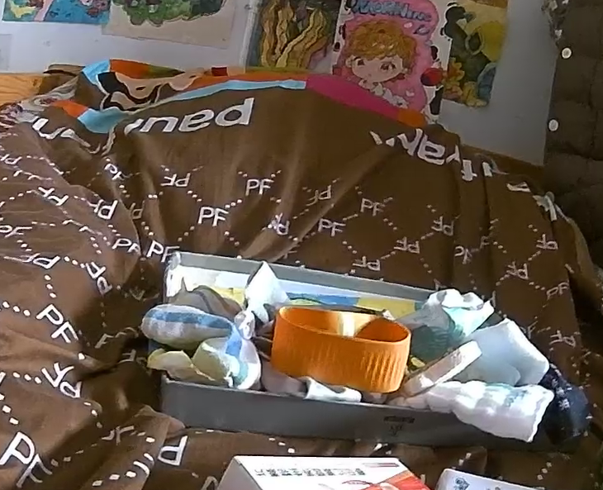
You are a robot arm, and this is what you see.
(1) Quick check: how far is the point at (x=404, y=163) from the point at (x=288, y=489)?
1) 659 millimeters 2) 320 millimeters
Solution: 1
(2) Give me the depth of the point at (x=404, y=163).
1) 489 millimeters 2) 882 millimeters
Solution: 2
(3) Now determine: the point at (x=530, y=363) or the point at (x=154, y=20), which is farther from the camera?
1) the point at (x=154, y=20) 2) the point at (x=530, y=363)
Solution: 1
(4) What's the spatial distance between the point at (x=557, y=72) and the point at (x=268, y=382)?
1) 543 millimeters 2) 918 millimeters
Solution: 2
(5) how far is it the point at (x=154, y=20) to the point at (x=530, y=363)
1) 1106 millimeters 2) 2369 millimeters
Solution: 1
